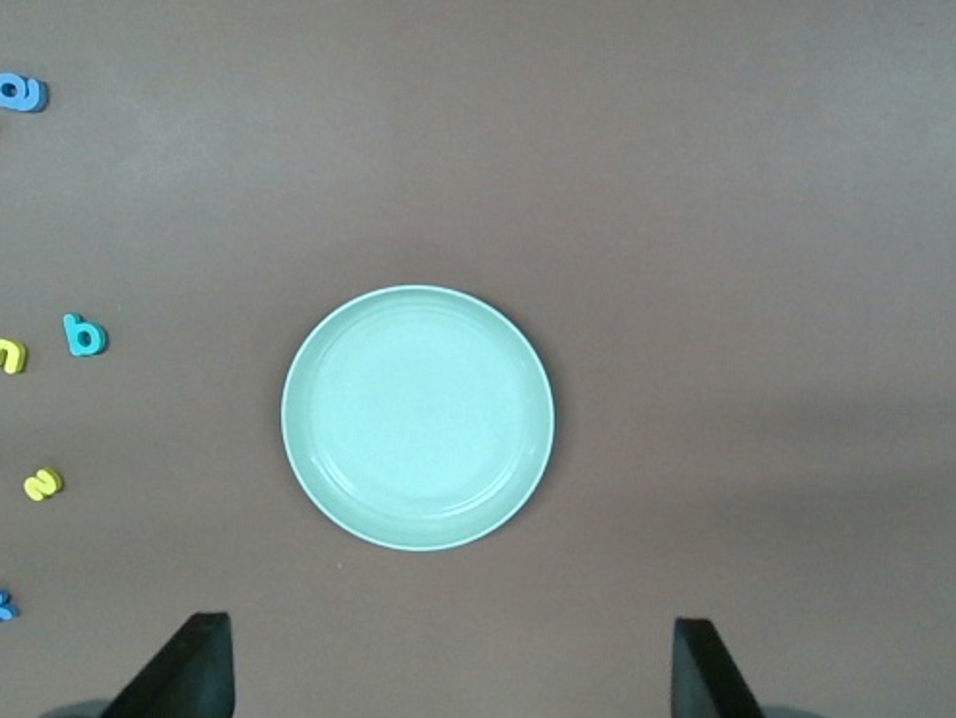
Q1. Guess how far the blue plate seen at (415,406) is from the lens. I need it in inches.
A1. 22.3 in.

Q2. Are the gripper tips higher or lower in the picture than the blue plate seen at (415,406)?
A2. Lower.

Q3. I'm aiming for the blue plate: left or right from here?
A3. Left.

